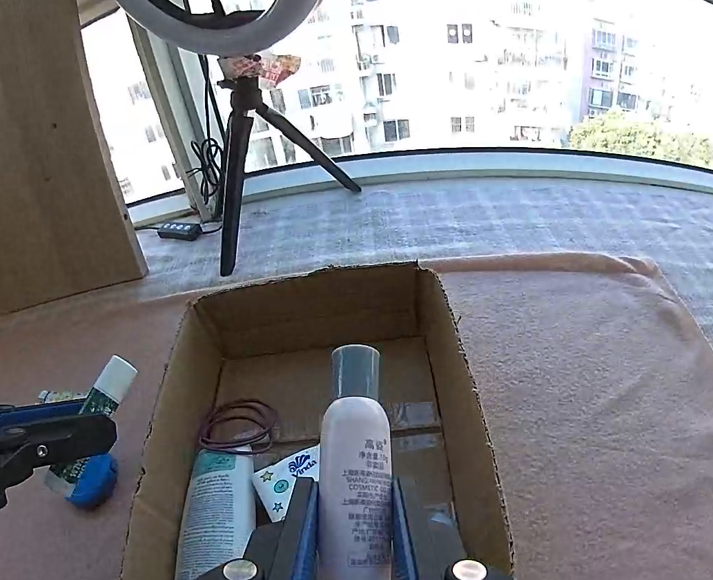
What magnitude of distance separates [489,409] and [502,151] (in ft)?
1.29

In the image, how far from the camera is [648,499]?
190 mm

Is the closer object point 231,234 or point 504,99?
point 231,234

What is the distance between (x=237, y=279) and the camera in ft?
1.33

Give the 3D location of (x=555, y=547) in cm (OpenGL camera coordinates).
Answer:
(11.1, -13.4, -18.2)

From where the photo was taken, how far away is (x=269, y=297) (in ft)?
0.95

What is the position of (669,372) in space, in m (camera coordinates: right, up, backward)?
(0.238, -0.049, -0.256)

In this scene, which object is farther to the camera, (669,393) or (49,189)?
(49,189)

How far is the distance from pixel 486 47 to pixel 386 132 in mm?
175

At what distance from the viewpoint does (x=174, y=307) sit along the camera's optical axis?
15.27 inches

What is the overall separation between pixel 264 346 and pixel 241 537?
0.15 m

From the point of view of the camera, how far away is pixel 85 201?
0.40 m

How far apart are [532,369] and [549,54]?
41.9cm

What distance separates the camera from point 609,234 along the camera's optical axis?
15.96 inches

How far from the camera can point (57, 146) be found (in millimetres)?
364

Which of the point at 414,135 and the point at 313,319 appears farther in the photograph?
the point at 414,135

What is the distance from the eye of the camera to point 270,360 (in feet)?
1.02
